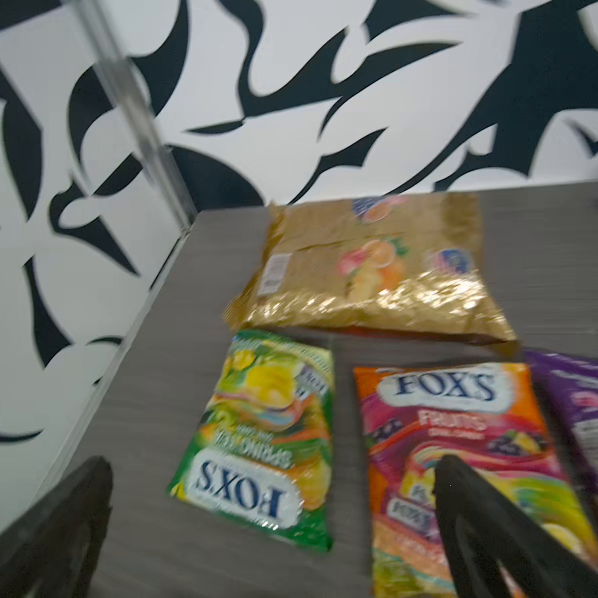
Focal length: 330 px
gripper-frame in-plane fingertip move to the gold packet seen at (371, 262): 101mm right, then 35mm down
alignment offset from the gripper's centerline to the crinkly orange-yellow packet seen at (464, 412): 151mm right, then 105mm down
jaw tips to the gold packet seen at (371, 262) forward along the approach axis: 232mm
